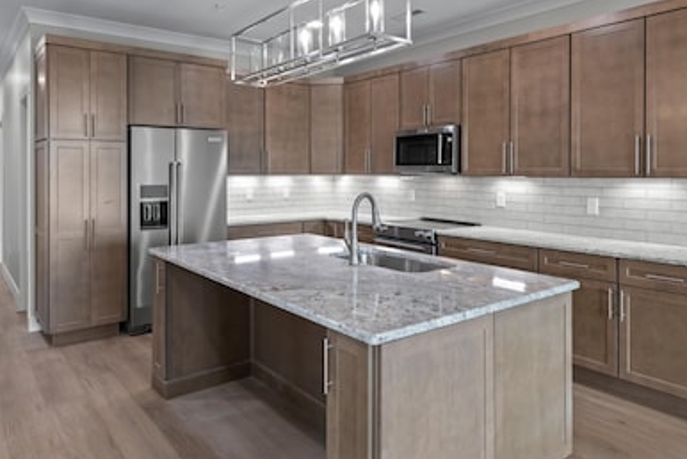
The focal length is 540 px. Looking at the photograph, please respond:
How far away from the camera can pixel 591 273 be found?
3.49 meters

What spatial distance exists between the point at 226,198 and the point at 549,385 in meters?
3.64

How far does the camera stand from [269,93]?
215 inches

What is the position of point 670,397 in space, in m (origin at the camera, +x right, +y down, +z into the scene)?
(1.84, 0.93, 3.25)

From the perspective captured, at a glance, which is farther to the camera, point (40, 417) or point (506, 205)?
point (506, 205)

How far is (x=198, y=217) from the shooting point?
490 centimetres

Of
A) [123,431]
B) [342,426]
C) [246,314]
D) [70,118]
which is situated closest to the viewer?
[342,426]

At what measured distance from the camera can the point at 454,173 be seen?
4634 millimetres

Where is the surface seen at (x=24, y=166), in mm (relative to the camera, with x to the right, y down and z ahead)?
(-3054, -613, 5078)

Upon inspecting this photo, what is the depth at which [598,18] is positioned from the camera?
355 cm

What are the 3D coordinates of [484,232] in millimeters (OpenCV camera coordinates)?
(1114, 5, 4360)

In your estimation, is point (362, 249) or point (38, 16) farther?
point (38, 16)

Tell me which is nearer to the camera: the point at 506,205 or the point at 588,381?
the point at 588,381

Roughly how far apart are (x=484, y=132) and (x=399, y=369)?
9.94ft

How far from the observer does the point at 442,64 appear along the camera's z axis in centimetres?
469

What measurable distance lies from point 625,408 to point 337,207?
3.68 metres

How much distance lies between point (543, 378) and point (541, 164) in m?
2.09

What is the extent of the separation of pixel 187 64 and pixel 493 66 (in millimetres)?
2674

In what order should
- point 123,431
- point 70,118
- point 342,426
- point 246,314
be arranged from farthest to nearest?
point 70,118
point 246,314
point 123,431
point 342,426

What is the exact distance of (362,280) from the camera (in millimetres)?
2436

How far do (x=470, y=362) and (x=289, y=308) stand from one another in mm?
688

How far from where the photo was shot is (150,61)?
15.0 ft

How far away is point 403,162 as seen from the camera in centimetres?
511
